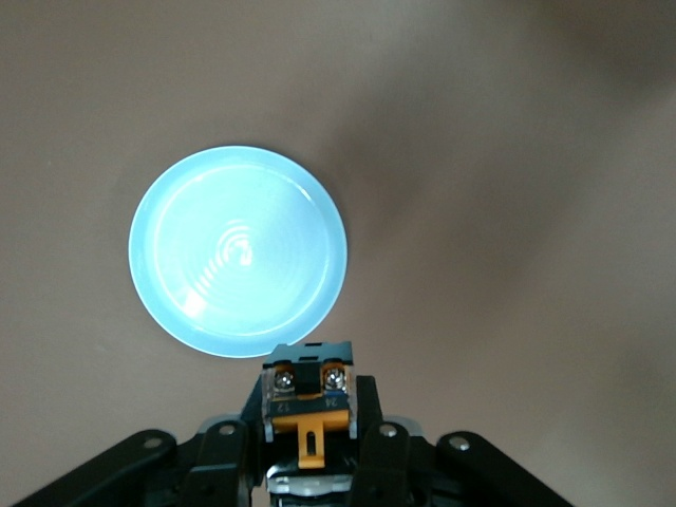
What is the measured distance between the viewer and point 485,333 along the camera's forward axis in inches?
16.25

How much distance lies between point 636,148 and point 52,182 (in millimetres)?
545

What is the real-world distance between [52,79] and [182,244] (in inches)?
6.63

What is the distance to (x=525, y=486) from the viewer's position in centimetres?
9.3

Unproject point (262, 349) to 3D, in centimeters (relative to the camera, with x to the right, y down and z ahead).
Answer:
(-7.2, 8.3, 37.1)

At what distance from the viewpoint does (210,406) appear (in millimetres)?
389

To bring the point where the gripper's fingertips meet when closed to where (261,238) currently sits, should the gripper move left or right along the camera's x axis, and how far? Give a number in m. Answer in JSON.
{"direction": "left", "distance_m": 0.061}

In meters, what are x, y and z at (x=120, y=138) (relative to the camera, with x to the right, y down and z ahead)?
(-0.188, -0.101, 0.346)

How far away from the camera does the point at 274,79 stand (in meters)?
0.354

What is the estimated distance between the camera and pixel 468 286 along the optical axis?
403mm

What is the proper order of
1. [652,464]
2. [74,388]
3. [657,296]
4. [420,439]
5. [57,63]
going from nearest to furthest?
1. [420,439]
2. [57,63]
3. [74,388]
4. [657,296]
5. [652,464]

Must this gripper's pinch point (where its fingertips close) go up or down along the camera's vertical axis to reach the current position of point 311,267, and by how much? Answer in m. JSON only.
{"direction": "up", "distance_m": 0.053}

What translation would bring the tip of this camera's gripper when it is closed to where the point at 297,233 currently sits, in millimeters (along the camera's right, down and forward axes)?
(-29, -84, 204)

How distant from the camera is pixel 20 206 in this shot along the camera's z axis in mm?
344

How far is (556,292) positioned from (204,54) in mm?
401

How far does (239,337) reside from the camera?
0.372m

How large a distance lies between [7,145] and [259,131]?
206 millimetres

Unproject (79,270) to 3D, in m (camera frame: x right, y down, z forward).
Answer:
(-0.230, 0.011, 0.357)

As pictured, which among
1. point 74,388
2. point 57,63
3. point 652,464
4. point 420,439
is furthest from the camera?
point 652,464

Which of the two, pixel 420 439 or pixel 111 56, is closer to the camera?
pixel 420 439

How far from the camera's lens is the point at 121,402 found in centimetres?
37.8

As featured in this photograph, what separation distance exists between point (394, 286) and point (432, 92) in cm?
18.3

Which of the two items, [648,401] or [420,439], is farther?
[648,401]

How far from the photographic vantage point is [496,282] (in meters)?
0.407

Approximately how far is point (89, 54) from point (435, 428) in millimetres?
468

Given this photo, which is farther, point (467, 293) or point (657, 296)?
point (657, 296)

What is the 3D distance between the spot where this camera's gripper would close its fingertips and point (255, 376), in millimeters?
242
